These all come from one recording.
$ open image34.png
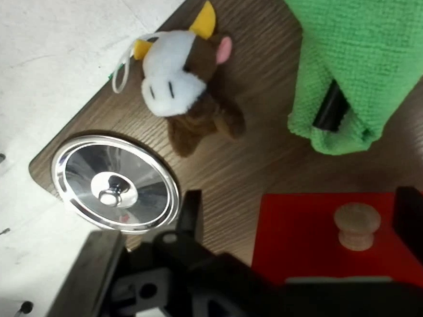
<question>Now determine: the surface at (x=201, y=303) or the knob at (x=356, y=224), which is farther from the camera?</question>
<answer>the knob at (x=356, y=224)</answer>
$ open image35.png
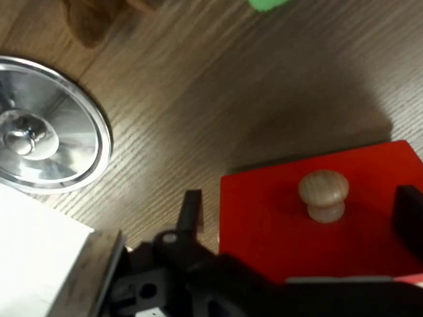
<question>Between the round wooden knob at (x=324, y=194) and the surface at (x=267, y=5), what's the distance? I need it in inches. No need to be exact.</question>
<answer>3in</answer>
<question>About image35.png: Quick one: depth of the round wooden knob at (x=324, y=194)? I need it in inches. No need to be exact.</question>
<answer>6in</answer>
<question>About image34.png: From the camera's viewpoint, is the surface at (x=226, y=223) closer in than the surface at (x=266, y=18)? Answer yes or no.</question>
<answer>no</answer>
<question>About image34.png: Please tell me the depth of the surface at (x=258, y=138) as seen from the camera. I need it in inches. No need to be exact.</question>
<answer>9in</answer>
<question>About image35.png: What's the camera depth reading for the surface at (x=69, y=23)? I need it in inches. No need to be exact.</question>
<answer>6in</answer>
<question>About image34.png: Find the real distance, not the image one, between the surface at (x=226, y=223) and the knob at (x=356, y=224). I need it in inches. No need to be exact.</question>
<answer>5in</answer>
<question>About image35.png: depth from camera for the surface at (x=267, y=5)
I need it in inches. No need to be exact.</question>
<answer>5in</answer>
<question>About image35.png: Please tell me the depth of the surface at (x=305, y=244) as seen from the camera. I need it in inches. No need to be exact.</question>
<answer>7in</answer>
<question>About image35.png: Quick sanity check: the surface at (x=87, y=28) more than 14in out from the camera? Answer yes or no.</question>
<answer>no</answer>
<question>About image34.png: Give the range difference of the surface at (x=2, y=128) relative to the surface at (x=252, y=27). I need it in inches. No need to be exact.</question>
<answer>41in</answer>
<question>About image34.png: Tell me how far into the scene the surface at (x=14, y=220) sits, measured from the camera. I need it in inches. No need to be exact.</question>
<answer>61in</answer>
